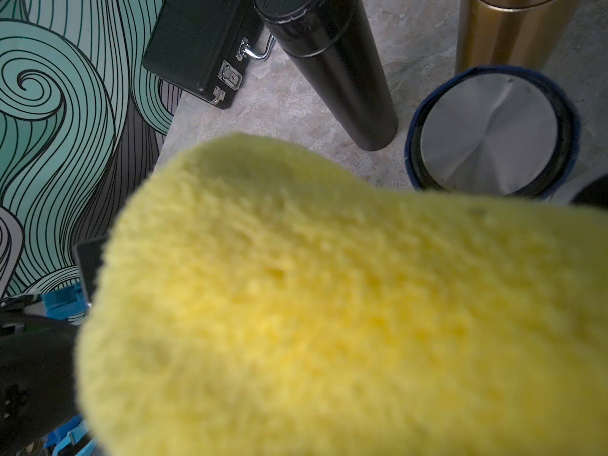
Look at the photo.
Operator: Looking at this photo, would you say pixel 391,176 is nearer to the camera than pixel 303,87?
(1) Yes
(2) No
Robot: (1) Yes
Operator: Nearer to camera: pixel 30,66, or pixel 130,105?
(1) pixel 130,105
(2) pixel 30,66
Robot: (2) pixel 30,66
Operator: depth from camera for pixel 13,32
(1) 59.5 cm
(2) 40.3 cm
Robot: (2) 40.3 cm
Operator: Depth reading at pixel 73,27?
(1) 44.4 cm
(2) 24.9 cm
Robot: (1) 44.4 cm
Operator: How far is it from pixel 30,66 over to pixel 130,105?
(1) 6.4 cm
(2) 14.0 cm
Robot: (2) 14.0 cm
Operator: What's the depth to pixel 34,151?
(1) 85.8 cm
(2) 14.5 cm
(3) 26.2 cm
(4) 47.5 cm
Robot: (4) 47.5 cm
